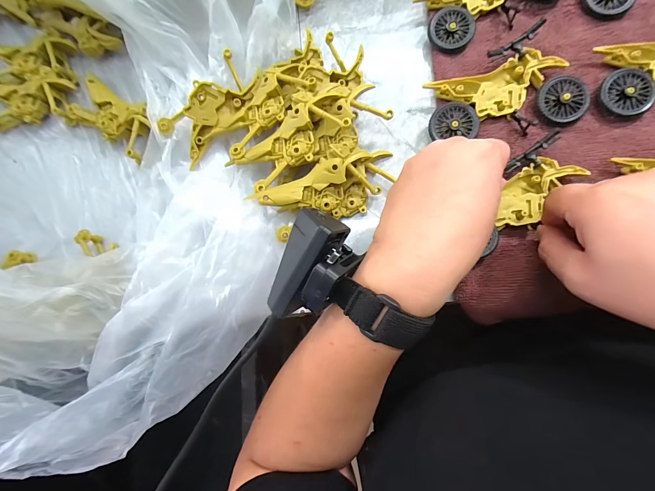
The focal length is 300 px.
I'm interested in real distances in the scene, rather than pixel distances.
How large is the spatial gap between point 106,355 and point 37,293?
0.063 m

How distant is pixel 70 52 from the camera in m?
0.312

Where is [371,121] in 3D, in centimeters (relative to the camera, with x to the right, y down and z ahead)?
(3.9, -11.0, 27.0)

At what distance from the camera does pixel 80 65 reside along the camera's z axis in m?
0.310

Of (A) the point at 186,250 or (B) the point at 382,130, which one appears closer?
(A) the point at 186,250

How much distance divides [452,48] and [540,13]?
0.079 metres

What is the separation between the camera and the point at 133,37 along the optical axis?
272 mm

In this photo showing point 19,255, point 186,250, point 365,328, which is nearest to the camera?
point 365,328

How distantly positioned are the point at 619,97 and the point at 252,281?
31.6 cm

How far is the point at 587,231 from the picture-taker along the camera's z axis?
163 mm

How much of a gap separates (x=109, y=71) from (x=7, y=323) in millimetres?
247

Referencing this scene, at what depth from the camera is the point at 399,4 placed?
0.281m

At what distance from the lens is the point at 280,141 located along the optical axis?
245mm

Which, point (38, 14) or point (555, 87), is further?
point (38, 14)

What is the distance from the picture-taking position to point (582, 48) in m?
0.250

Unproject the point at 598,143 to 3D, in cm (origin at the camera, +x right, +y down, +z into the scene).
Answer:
(21.1, -8.0, 23.8)

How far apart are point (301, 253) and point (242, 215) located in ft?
0.225

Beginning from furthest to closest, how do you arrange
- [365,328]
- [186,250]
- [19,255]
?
[19,255]
[186,250]
[365,328]

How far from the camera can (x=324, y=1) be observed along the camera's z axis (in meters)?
0.290

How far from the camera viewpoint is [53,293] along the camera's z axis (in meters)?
0.211

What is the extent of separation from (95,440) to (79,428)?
26 mm

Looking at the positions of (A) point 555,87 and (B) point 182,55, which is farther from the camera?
(B) point 182,55

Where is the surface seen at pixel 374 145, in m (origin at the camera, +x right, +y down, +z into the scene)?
(0.041, -0.088, 0.265)
